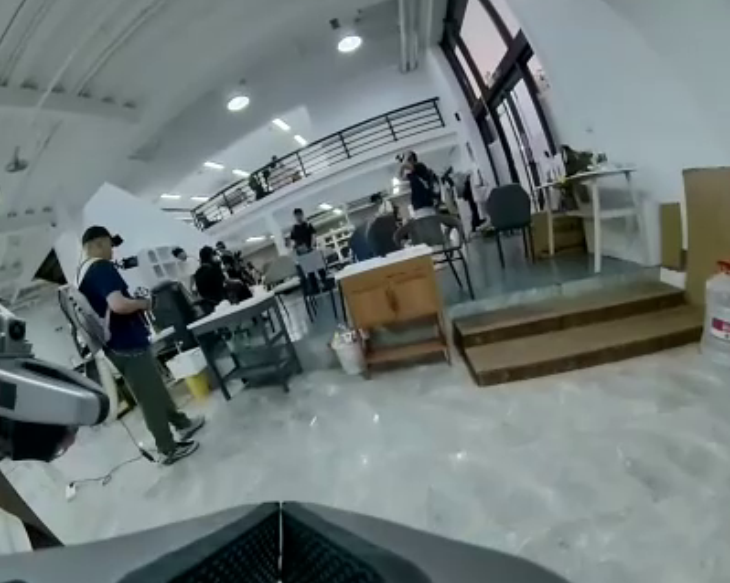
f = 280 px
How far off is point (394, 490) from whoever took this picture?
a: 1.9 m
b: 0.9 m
b: 0.9 m
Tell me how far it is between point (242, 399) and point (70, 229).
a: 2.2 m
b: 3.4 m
b: 3.4 m
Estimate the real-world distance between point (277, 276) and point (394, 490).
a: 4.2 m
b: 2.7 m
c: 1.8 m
b: 2.7 m
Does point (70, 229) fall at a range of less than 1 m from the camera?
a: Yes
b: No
b: No
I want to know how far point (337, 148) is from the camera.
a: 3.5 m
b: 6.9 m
b: 6.9 m
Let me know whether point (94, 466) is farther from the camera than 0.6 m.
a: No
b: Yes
b: Yes
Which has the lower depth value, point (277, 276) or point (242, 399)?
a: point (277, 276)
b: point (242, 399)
b: point (242, 399)
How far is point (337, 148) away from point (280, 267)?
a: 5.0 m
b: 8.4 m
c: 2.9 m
a: 5.0 m
